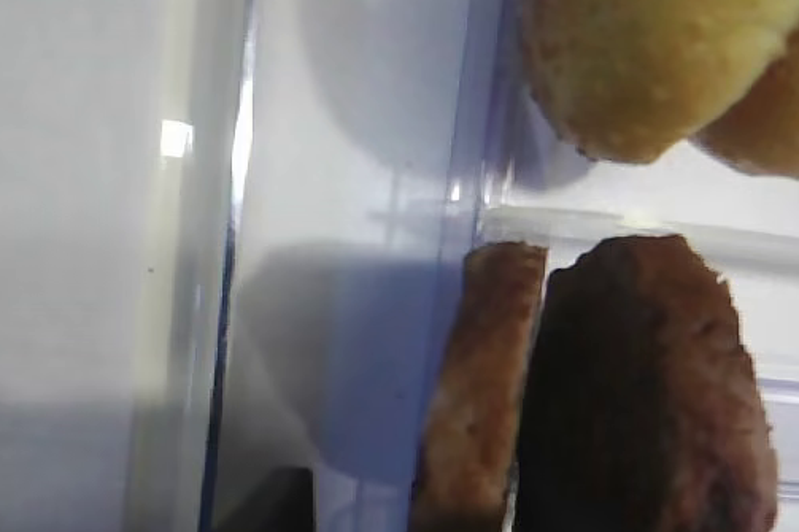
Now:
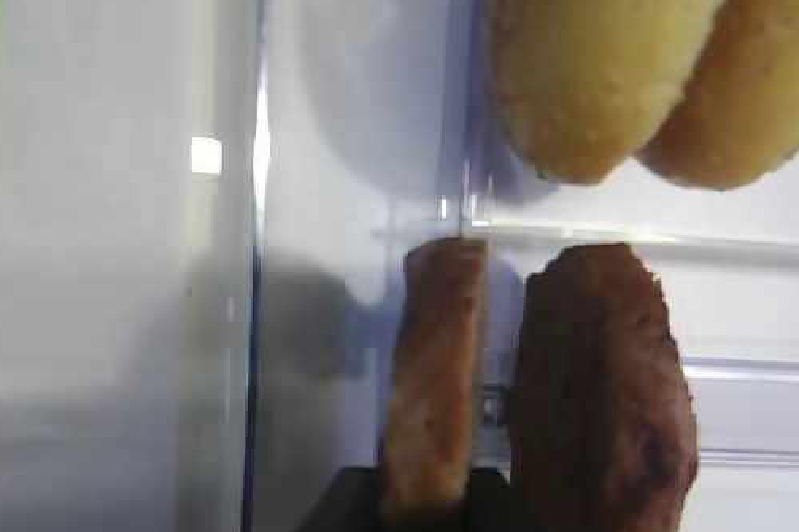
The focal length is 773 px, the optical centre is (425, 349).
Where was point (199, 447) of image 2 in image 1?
[157, 452]
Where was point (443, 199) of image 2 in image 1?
[456, 179]
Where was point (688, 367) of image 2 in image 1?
hidden
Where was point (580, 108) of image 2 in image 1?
[650, 59]
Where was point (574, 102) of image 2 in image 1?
[643, 51]
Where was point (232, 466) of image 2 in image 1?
[195, 476]
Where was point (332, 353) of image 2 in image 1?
[319, 350]
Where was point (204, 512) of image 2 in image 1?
[159, 528]
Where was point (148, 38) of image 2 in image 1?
out of view
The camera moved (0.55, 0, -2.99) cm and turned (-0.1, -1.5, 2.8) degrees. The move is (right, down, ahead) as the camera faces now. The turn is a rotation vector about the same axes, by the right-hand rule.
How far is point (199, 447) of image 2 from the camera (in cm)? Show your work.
Match in image 1: (157, 452)
Lens distortion: small
Without the rotation = (157, 452) rotated by (0.1, 1.5, -2.8) degrees = (185, 462)
Disparity in y = 462 - 447 = 15 px
Pixels from centre = 462 - 349 = 113 px
Depth = (focal length * move down - pixels from centre * move ahead) / disparity = (773 * 0 - 113 * (-2.99)) / 15 = (0 - (-337.87)) / 15 = 337.87 / 15 = 22.5 cm
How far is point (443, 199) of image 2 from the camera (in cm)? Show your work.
Match in image 1: (456, 179)
Lens distortion: small
Without the rotation = (456, 179) rotated by (0.1, 1.5, -2.8) degrees = (468, 176)
Disparity in x = 468 - 443 = 25 px
Pixels from centre = 468 - 425 = 43 px
Depth = (focal length * move right - pixels from centre * move ahead) / disparity = (773 * 0.55 - 43 * (-2.99)) / 25 = (425.15 - (-128.57)) / 25 = 553.72 / 25 = 22.1 cm
